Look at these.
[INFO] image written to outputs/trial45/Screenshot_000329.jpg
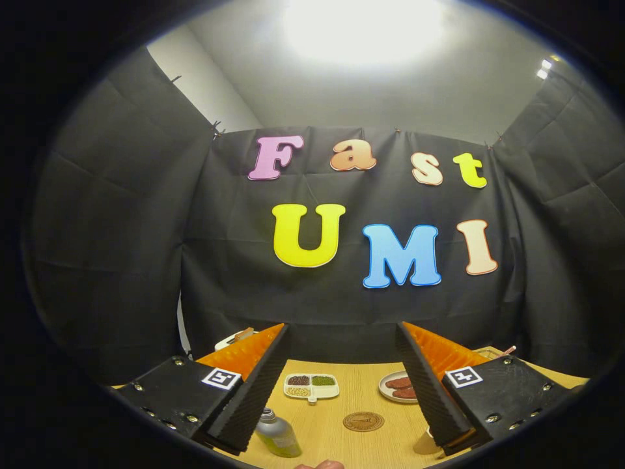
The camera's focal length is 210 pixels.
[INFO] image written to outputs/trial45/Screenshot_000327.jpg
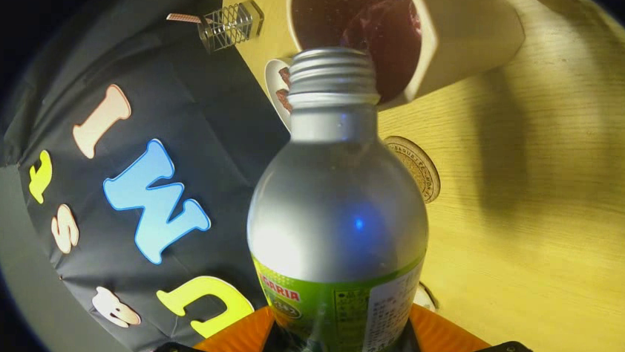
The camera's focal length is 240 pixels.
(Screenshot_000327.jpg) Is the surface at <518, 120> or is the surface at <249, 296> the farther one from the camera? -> The surface at <249, 296>.
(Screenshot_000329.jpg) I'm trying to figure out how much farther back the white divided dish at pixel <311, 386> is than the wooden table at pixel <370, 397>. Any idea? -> About 7.6 cm.
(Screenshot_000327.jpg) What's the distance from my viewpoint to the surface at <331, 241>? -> About 6.5 cm.
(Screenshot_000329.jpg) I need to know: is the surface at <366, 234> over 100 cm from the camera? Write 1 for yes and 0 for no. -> 0
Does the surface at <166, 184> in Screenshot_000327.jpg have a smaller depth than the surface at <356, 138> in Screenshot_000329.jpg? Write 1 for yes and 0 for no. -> 1
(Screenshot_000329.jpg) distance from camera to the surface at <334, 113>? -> About 190.3 cm.
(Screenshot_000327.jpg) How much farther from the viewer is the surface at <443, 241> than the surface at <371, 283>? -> About 24.4 cm.
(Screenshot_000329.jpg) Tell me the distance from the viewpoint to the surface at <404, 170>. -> About 95.4 cm.
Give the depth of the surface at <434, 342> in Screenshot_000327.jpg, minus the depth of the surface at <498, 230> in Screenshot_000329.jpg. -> -68.5 cm.
